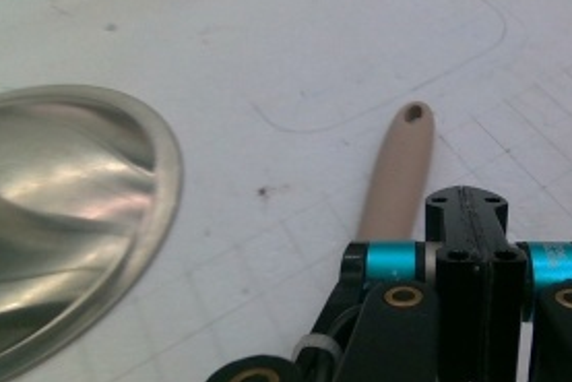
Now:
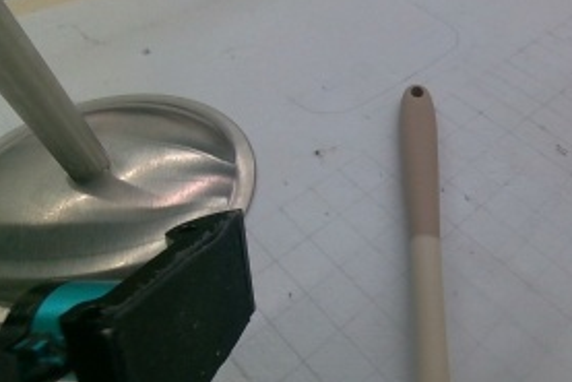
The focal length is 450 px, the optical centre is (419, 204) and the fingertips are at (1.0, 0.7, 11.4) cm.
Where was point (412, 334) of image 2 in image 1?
out of view
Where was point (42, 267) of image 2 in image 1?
out of view
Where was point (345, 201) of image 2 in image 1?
[276, 273]
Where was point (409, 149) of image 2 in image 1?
[379, 206]
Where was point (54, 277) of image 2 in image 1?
out of view
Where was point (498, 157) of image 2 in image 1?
[516, 229]
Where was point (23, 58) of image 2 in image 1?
out of view
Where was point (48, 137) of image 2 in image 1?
out of view
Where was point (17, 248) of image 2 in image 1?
out of view
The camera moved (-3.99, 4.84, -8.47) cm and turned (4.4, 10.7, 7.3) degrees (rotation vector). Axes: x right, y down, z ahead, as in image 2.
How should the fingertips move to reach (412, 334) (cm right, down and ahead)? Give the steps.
Match in image 1: out of view, so can't triangulate
Depth by eye ≈ 19.6 cm
Right of the camera = (x − centre x) × depth / focal length = (412 − 419) × 19.6 / 450 = -0.3 cm
Down from the camera = (y − centre y) × depth / focal length = (334 − 204) × 19.6 / 450 = 5.7 cm
Offset = (right, down, depth) − fingertips = (-0.3, 5.7, 19.6) − (1.0, 0.7, 11.4) = (-1.3, 5.0, 8.2) cm
Would closing now pinch that exact spot? no
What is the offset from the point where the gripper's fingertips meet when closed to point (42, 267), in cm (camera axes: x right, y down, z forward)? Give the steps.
Match in image 1: out of view, so can't triangulate
Depth by eye ≈ 19.1 cm
Right of the camera ≈ -16.2 cm
Down from the camera ≈ 2.7 cm
Offset = (right, down, depth) − fingertips = (-16.2, 2.7, 19.1) − (1.0, 0.7, 11.4) = (-17.2, 2.0, 7.7) cm
Would closing now pinch that exact spot? no
